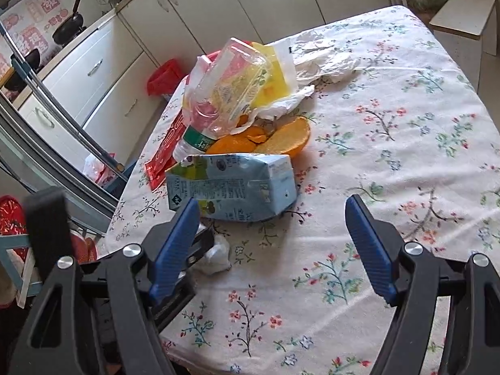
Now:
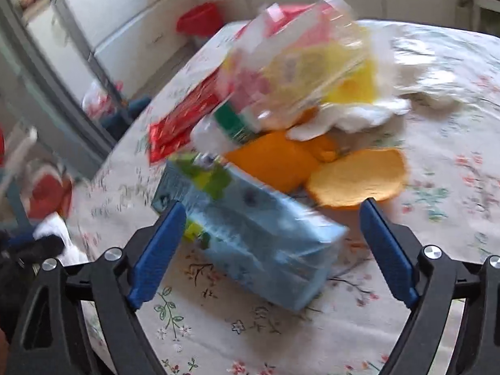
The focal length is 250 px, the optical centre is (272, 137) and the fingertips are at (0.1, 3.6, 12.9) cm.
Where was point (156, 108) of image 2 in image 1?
[147, 153]
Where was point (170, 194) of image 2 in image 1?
[177, 195]
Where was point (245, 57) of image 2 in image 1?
[195, 95]
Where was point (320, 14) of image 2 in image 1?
[232, 49]
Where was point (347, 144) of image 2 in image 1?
[273, 128]
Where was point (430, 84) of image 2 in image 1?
[328, 67]
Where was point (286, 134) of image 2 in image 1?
[229, 134]
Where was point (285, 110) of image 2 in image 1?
[227, 120]
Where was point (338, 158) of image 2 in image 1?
[268, 138]
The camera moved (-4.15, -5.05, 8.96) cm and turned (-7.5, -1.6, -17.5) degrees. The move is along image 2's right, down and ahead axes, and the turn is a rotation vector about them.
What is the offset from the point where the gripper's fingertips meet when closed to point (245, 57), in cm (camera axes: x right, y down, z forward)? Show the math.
In image 1: (195, 95)
Lens distortion: too large to triangulate
Estimated depth ≈ 21.1 cm
Right of the camera ≈ -2.3 cm
Down from the camera ≈ -7.1 cm
From the fingertips = (right, down, depth) - fingertips = (-2.3, -7.1, 21.1) - (0.1, 3.6, 12.9) = (-2.4, -10.7, 8.2) cm
Would the fingertips close on that exact spot? no
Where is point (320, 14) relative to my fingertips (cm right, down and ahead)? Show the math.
In image 1: (232, 49)
Lens distortion: too large to triangulate
Estimated depth ≈ 16.8 cm
Right of the camera ≈ 3.6 cm
Down from the camera ≈ -9.2 cm
From the fingertips = (right, down, depth) - fingertips = (3.6, -9.2, 16.8) - (0.1, 3.6, 12.9) = (3.5, -12.8, 3.9) cm
Would the fingertips close on that exact spot? no
